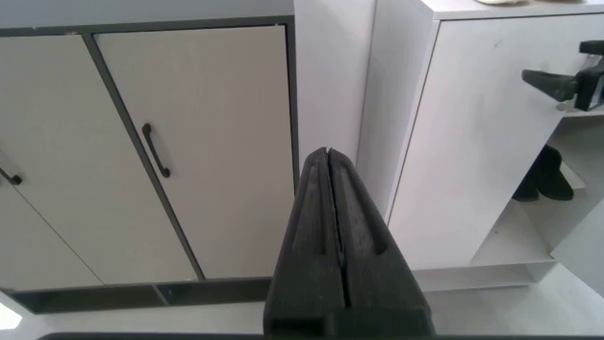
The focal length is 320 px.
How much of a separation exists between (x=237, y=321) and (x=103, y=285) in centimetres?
34.3

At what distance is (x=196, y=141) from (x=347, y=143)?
1.515 feet

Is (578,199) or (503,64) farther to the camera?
(578,199)

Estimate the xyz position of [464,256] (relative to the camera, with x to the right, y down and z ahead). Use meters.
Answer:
(0.392, 0.210, 0.767)

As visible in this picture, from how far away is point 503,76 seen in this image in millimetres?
438

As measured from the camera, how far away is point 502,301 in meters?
0.872

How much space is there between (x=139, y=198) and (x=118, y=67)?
0.818 feet

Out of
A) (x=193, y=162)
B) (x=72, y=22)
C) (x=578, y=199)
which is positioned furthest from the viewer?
(x=578, y=199)

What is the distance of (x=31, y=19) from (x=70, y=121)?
0.455 ft

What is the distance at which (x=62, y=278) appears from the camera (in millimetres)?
754

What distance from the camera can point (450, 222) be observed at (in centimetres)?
66.5

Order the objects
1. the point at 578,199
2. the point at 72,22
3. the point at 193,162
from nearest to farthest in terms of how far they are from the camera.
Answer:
the point at 72,22 < the point at 193,162 < the point at 578,199

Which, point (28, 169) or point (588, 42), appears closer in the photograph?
point (588, 42)

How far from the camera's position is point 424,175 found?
563mm

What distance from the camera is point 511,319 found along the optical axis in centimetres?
84.2

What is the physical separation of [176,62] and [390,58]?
35.4cm

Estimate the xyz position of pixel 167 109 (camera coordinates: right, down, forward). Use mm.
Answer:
(-189, -85, 444)

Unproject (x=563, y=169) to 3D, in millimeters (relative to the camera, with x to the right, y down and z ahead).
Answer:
(619, -2, 751)

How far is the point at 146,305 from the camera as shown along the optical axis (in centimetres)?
85.5

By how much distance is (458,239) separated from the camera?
2.344ft

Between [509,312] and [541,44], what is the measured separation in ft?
2.452

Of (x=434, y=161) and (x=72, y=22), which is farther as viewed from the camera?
(x=434, y=161)

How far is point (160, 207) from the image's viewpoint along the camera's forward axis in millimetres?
582
